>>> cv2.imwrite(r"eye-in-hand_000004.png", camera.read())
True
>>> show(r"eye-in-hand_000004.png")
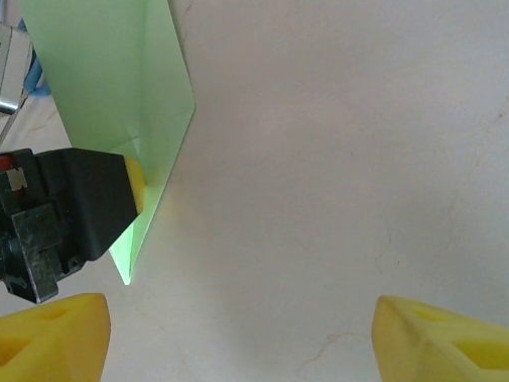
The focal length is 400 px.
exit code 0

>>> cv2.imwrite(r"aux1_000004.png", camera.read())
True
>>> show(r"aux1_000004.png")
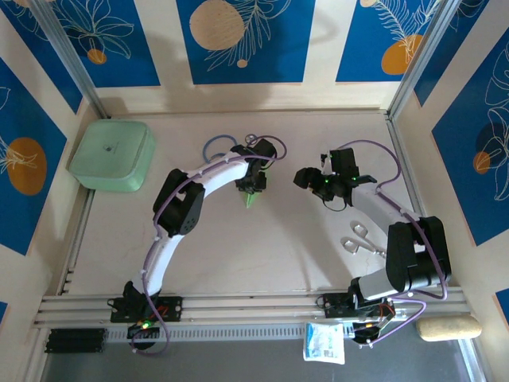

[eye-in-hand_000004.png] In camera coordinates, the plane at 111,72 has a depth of 25.1 centimetres.
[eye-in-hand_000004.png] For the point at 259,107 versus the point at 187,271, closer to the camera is the point at 259,107.
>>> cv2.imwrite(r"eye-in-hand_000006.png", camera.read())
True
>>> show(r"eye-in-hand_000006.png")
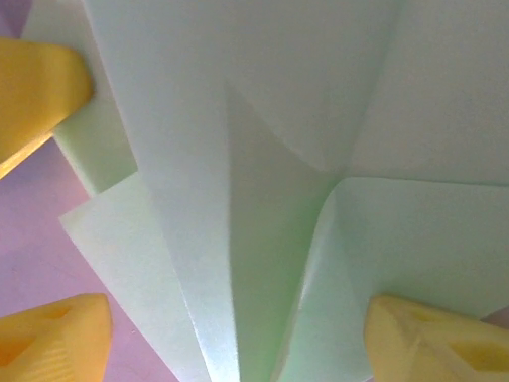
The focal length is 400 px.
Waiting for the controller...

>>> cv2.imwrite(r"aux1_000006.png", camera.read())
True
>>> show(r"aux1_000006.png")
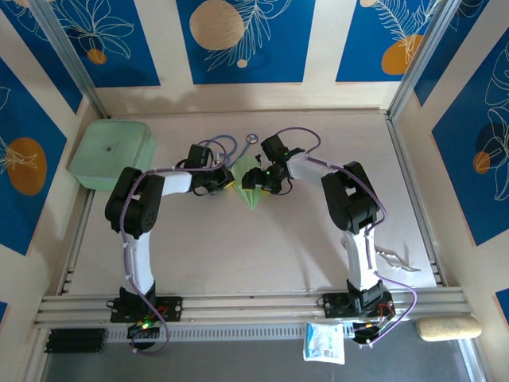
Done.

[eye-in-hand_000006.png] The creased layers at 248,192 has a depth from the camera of 10.1 centimetres.
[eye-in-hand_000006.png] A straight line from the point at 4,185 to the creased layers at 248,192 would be 12.8 centimetres long.
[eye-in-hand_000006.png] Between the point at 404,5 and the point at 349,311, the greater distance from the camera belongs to the point at 349,311.
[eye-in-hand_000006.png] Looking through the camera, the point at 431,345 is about 7.0 centimetres away.
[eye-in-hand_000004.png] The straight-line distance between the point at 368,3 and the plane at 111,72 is 16.5 centimetres.
